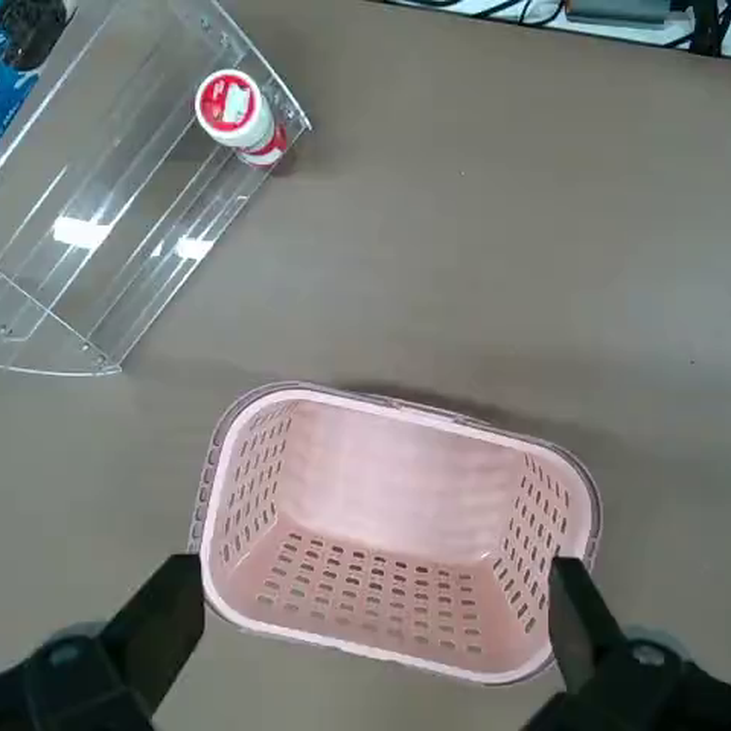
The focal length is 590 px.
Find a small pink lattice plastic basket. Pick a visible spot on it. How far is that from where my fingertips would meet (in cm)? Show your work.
Where the fingertips would meet: pixel (379, 565), depth ≈ 15.6 cm
Small pink lattice plastic basket: pixel (386, 529), depth ≈ 61.2 cm
Ahead = object depth - fingertip depth = 61.2 - 15.6 = 45.6 cm
Right of the fingertips ≈ -1.7 cm
Down from the fingertips ≈ 11.0 cm
Straight-line distance = sqrt(ahead^2 + right^2 + down^2) = sqrt(45.6^2 + (-1.7)^2 + 11.0^2) = 46.9 cm
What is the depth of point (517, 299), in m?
0.600
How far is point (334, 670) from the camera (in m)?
0.638
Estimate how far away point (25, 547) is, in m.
0.625
